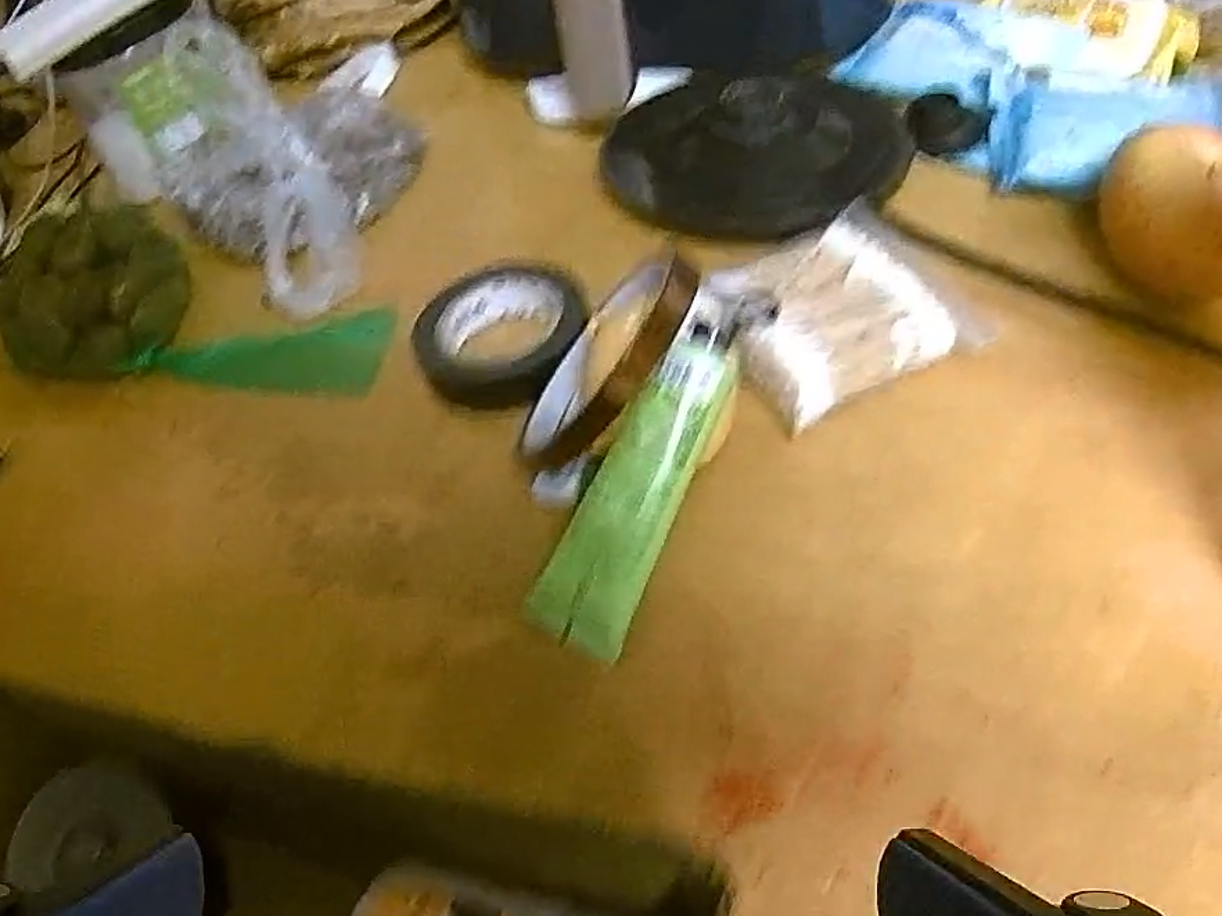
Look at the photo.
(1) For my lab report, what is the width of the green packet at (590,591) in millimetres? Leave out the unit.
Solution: 29
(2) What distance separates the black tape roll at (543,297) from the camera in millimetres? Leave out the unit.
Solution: 398
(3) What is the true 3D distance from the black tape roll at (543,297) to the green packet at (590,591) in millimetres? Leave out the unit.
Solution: 136
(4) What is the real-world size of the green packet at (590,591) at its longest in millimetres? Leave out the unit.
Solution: 108
